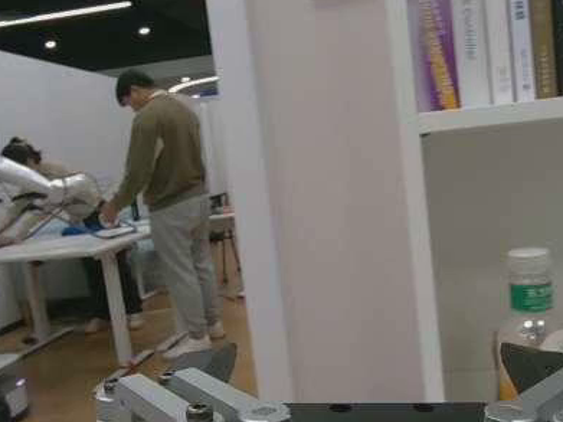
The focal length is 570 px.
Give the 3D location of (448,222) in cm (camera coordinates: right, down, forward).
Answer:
(22.5, 1.5, 74.5)

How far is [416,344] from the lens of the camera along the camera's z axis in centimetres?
77.2

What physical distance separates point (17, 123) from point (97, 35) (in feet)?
6.652

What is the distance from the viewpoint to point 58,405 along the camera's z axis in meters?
2.850

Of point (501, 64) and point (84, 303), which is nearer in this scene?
point (501, 64)

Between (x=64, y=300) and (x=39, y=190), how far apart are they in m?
2.131

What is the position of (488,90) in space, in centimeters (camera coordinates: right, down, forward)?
(20.5, -12.0, 54.4)

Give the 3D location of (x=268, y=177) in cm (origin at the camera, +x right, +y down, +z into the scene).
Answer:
(-1.7, -4.6, 80.3)

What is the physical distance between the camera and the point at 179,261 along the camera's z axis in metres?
3.106

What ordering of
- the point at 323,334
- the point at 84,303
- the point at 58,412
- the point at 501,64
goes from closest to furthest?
the point at 501,64, the point at 323,334, the point at 58,412, the point at 84,303

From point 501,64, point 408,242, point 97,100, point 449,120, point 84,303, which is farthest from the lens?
point 97,100

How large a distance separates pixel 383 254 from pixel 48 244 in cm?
307.0

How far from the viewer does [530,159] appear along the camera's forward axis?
711 millimetres

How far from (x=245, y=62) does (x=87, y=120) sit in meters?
5.288

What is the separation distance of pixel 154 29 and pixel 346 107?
19.497 ft

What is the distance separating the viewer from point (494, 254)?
2.412 ft

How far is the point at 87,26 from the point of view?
6352mm

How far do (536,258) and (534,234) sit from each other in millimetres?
226

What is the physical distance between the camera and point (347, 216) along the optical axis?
77.9cm

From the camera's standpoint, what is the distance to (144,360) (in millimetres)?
3287

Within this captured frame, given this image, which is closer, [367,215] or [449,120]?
[449,120]

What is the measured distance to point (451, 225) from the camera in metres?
0.745
